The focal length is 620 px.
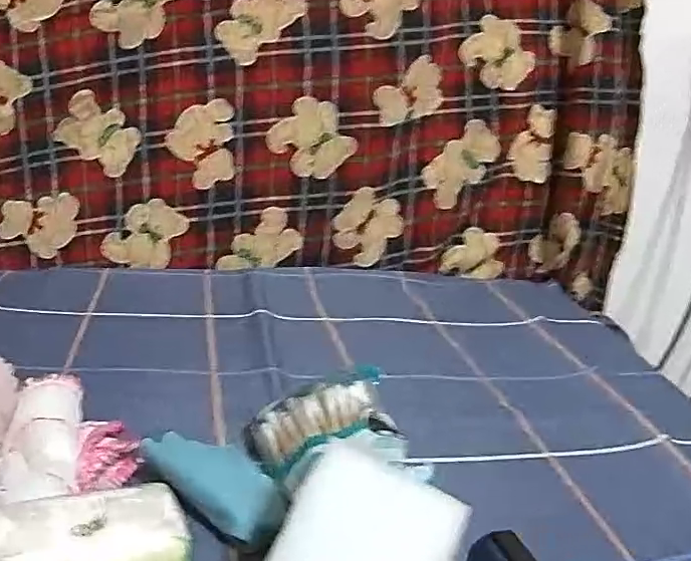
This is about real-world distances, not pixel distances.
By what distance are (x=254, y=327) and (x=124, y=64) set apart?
0.250 metres

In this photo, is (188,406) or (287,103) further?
(287,103)

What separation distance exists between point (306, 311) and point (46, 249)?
0.245 meters

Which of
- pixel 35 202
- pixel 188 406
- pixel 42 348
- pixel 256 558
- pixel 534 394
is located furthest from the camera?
pixel 35 202

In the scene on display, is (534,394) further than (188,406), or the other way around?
(534,394)

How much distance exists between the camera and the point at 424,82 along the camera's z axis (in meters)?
0.538

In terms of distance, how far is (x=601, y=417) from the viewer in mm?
366

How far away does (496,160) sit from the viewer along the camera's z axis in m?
0.580

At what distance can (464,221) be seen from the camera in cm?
59.5

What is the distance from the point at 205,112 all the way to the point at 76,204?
0.456ft

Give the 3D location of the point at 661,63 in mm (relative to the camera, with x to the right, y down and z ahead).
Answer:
(370, -251, 611)

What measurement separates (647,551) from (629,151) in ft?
1.451

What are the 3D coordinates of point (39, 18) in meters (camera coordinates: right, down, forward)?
(-0.235, -0.224, 0.429)

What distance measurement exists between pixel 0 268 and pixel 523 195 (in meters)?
0.511

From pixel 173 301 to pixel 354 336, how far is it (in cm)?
14.3

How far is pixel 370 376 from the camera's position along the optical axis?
0.311 metres

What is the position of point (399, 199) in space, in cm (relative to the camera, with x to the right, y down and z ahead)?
(5.2, -7.6, 57.6)

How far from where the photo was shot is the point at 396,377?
38.7 cm

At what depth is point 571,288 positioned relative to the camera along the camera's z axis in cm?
61.9

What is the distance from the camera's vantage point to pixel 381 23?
1.672 ft

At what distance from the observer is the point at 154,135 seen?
0.503 metres

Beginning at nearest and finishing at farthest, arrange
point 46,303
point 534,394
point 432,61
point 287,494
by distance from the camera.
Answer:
point 287,494 < point 534,394 < point 46,303 < point 432,61

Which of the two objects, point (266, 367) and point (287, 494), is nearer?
point (287, 494)
